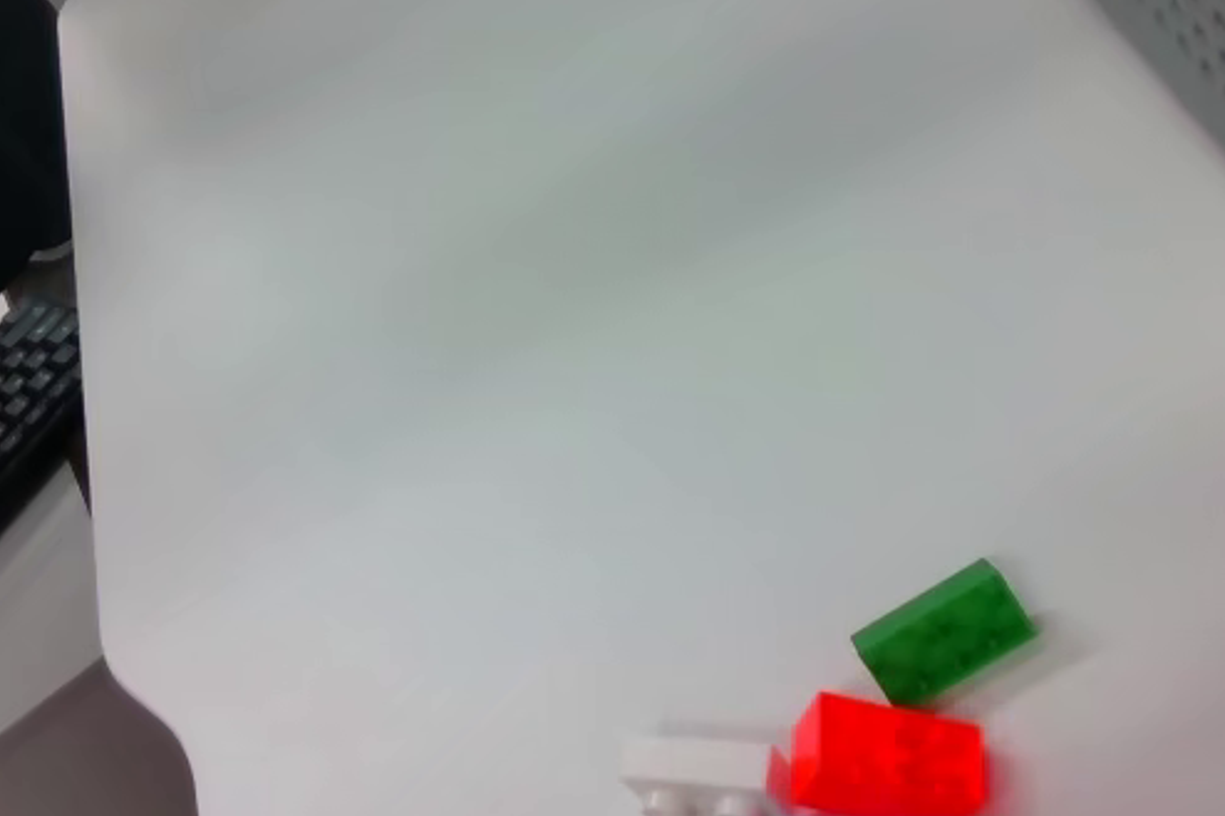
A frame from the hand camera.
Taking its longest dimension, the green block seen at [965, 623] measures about 31 millimetres.
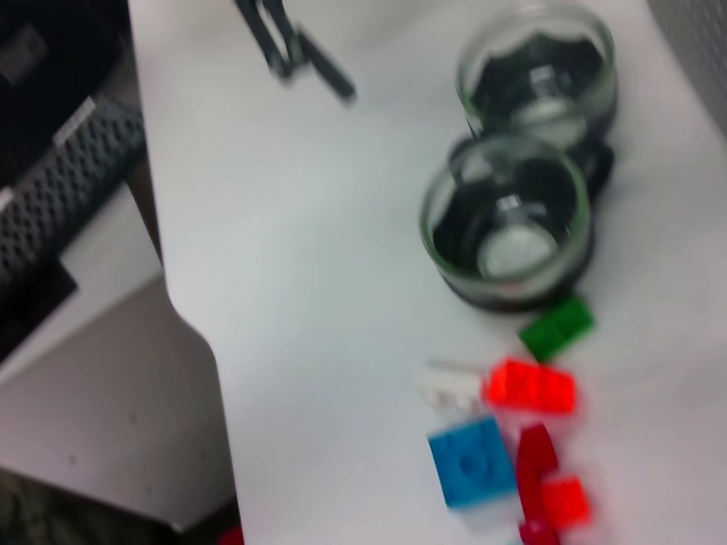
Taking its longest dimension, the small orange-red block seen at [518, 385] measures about 36 millimetres.
